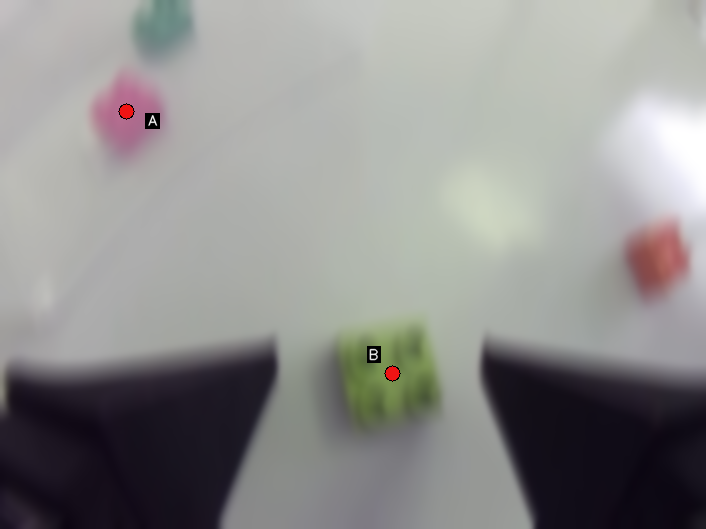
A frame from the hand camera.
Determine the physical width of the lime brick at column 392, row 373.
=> 32 mm.
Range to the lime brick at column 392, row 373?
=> 116 mm.
